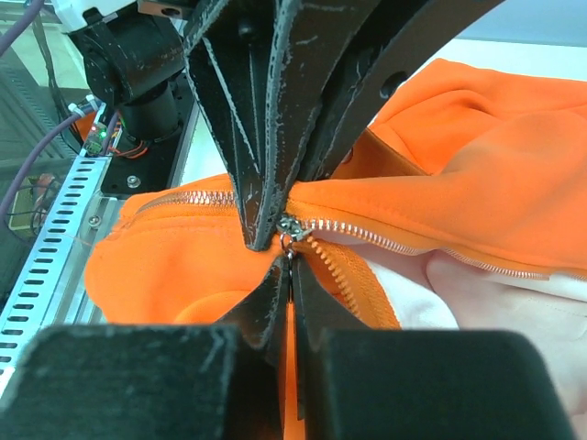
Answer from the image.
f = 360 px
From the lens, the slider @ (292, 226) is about 0.128 m away.
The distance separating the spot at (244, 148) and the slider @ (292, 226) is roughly 0.036 m.
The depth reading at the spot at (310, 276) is 0.118 m.
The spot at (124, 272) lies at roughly 0.185 m from the camera.
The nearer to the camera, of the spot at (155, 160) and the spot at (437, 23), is the spot at (437, 23).
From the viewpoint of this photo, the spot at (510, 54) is 0.530 m away.
